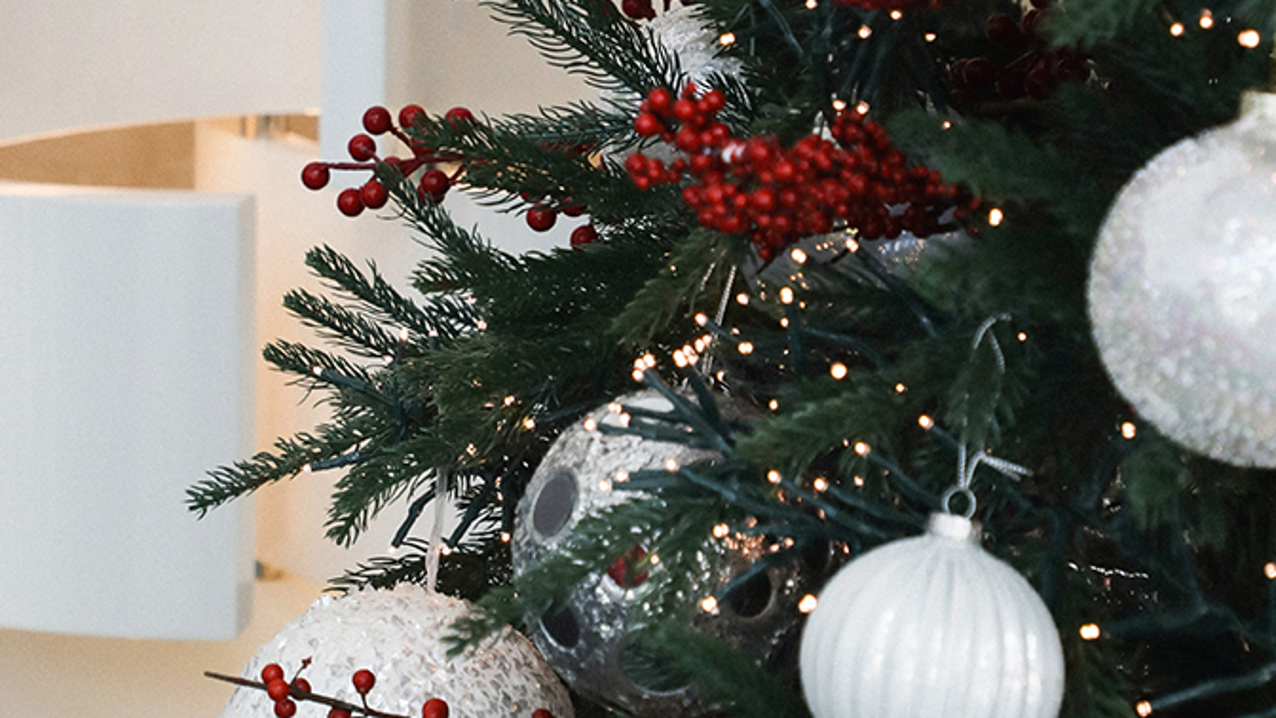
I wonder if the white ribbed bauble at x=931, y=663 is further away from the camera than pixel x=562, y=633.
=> No.
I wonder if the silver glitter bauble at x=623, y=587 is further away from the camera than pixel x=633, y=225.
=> No.
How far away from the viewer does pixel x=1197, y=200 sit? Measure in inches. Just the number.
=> 36.6
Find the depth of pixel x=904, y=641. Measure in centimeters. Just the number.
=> 96.2
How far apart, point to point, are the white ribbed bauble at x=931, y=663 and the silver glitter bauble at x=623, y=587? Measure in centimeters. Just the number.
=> 14.6
